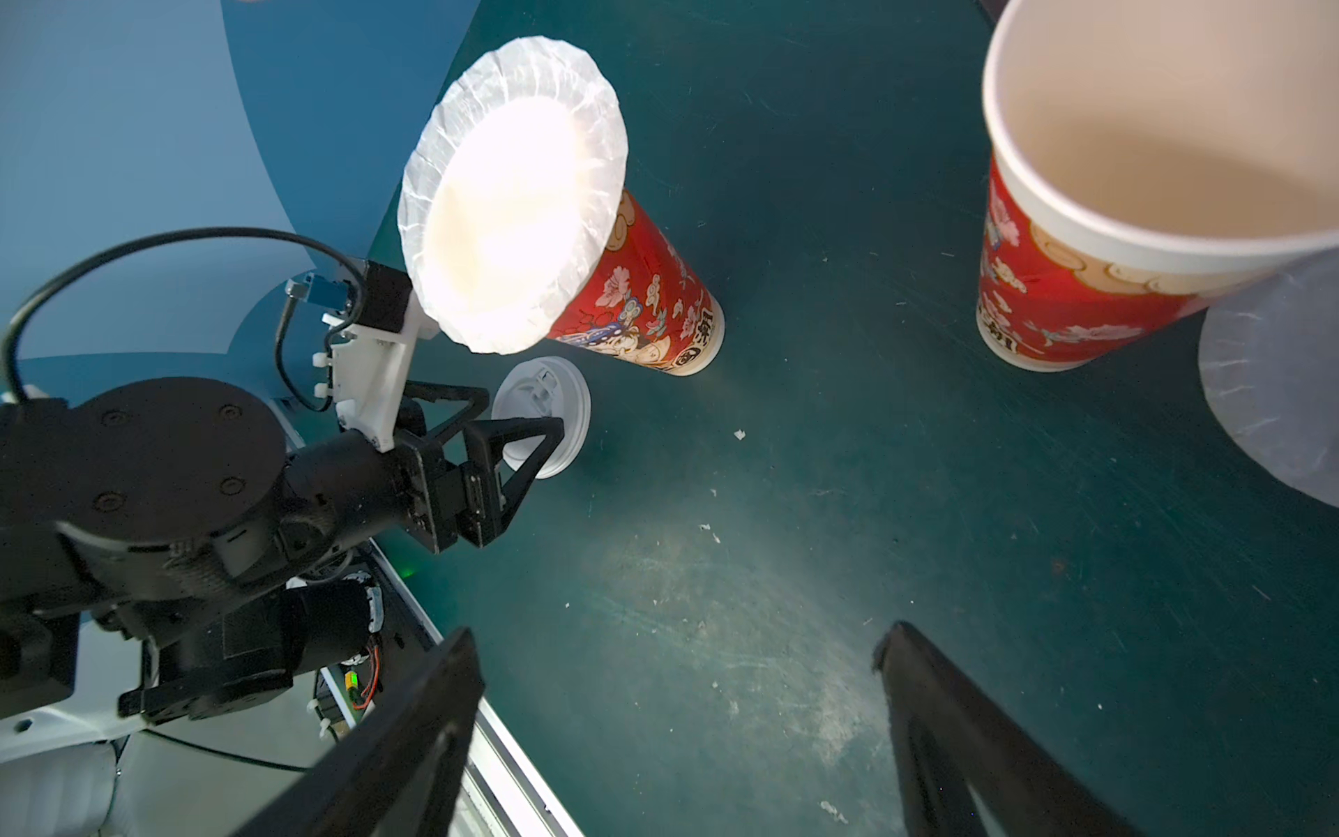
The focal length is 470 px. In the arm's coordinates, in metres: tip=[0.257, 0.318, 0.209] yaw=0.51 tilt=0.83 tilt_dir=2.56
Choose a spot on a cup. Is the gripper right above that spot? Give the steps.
Cup: at (1164, 109)
Spot straight below the gripper: (826, 583)
Offset right in the picture ≈ 0.108 m
Offset up in the picture ≈ 0.114 m
Picture right, in the arm's axes = (cos(yaw), sin(yaw)) = (cos(0.51), sin(0.51)) = (0.873, 0.488)
Picture up, in the arm's axes = (-sin(yaw), cos(yaw)) = (-0.488, 0.873)
Move = offset right × picture right + offset up × picture up = 0.108 × (0.873, 0.488) + 0.114 × (-0.488, 0.873) = (0.039, 0.152) m
New position = tip + move = (0.257, 0.318) + (0.039, 0.152) = (0.296, 0.470) m
Distance to move = √(0.039² + 0.152²) = 0.157 m
Lined up (within 0.02 m)? 0.157 ≥ 0.02, so no
